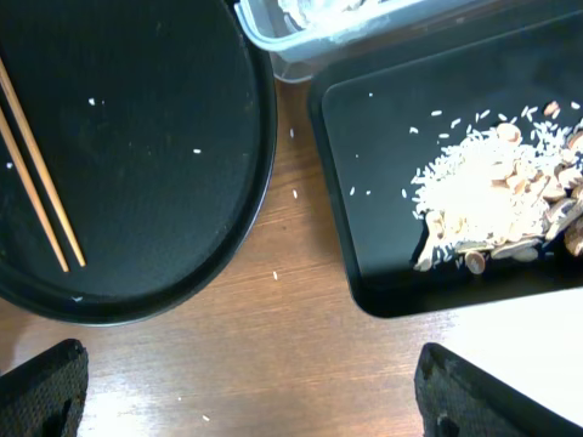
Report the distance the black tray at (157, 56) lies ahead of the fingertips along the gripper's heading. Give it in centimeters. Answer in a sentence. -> In the pointing direction, the distance still to close between the jaws and the black tray at (157, 56) is 27.6 centimetres.
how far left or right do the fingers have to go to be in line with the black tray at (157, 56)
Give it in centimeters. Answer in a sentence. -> The TCP must translate sideways to align with the black tray at (157, 56), by 7.8 centimetres left.
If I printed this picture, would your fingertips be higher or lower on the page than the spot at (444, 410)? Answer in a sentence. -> In the picture, the fingertips appear higher than the spot at (444, 410).
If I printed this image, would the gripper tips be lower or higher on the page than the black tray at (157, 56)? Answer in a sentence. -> The gripper tips are lower in the image.
